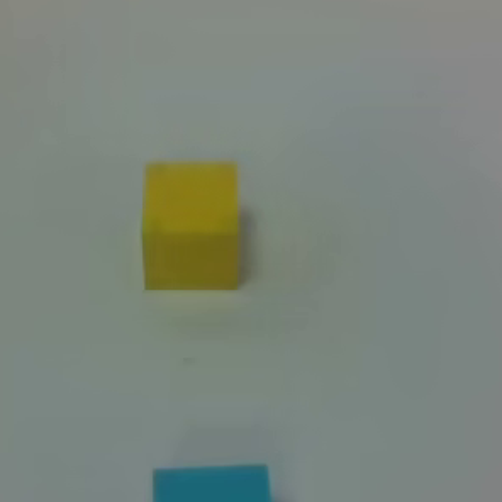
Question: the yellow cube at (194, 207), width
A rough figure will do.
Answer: Approx. 4 cm

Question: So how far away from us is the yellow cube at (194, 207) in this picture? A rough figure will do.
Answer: Approx. 43 cm

